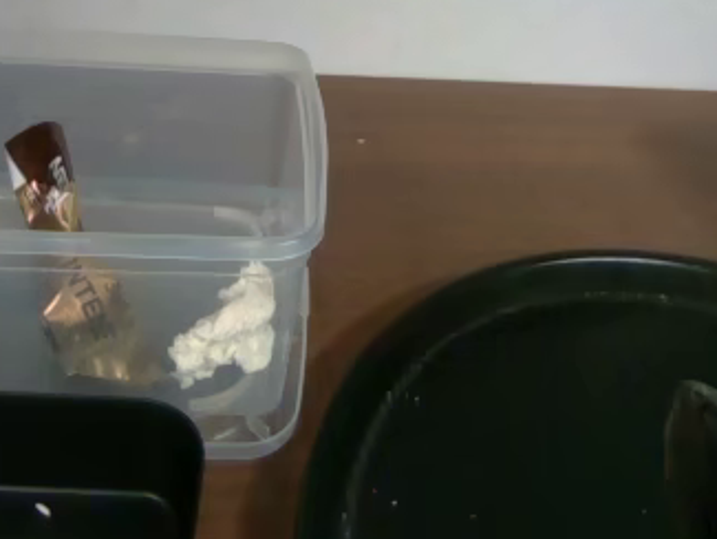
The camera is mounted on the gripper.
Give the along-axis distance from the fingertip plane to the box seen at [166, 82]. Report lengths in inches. 12.1
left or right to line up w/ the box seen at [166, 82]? left
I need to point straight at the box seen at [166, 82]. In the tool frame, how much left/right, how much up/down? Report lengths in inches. 3.4 to the left / 2.3 down
